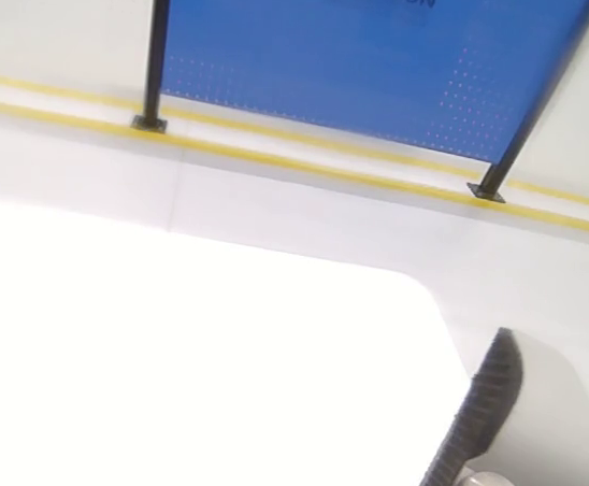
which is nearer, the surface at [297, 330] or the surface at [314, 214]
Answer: the surface at [297, 330]
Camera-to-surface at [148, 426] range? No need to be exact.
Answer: 26 centimeters
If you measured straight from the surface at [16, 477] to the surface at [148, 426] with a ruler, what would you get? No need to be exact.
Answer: 7 centimeters
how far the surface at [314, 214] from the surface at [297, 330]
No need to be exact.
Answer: 157 centimeters
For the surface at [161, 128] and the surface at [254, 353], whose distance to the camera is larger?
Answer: the surface at [161, 128]
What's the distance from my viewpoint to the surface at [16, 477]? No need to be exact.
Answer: 21 centimeters
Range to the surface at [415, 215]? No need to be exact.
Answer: 212 centimeters
